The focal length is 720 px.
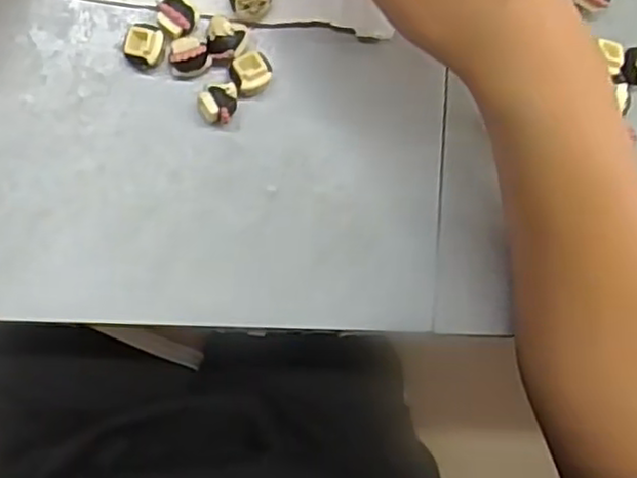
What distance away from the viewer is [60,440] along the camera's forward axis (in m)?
0.357

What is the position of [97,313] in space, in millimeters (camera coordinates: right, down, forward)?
(-90, 30, 284)

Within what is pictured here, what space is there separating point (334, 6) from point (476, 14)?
86 mm

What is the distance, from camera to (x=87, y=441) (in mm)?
362

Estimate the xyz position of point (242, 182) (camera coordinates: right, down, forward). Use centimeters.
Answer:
(-3.2, -2.4, 29.4)

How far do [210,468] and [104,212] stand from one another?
0.507 ft

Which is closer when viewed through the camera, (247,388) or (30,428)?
(30,428)

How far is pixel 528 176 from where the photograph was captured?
265 mm

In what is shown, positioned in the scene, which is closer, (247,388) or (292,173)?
(292,173)

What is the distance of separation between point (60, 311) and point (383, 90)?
0.529ft

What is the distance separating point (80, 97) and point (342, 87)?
10.7 cm

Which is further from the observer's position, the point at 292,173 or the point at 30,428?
the point at 30,428

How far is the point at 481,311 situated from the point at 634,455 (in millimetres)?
77

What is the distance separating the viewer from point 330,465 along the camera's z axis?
0.364 metres

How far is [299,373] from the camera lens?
0.402m

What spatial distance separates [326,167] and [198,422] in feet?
0.544

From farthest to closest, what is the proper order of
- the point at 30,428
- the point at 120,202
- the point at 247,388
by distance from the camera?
the point at 247,388, the point at 30,428, the point at 120,202

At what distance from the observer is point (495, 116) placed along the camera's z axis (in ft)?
0.826

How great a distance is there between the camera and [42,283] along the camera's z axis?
0.277 m

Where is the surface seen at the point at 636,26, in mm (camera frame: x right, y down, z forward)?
(135, -92, 323)

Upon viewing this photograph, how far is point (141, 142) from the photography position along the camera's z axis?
28.2cm

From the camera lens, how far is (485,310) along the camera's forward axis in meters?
0.324

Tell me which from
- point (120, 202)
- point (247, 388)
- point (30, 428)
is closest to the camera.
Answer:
point (120, 202)
